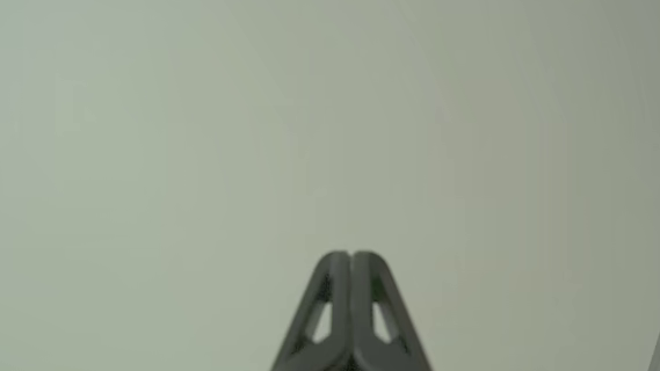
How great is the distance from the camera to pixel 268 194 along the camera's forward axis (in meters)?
0.766

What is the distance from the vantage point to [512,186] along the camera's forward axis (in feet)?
2.419

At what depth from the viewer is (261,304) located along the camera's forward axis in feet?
2.741

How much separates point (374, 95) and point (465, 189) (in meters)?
0.173

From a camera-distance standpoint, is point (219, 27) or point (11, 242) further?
point (11, 242)

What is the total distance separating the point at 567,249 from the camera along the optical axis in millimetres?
766

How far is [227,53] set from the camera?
0.700 meters

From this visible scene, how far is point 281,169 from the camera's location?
751 millimetres

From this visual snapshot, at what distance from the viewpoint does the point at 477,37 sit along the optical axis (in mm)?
671

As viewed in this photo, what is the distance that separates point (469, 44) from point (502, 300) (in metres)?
0.367

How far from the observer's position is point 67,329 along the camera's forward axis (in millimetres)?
873

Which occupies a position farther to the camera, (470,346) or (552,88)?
(470,346)

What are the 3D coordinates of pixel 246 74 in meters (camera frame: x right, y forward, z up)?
(-0.099, 0.708, 0.133)

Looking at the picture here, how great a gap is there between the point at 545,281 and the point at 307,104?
0.415 meters

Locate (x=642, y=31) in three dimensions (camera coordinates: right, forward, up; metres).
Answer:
(0.362, 0.654, 0.179)

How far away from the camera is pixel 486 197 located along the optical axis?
0.745 m

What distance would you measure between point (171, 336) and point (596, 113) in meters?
0.680

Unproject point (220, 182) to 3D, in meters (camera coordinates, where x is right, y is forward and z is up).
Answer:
(-0.143, 0.764, 0.003)

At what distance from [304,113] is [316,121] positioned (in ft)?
0.057

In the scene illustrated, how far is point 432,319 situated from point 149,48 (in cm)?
52.8
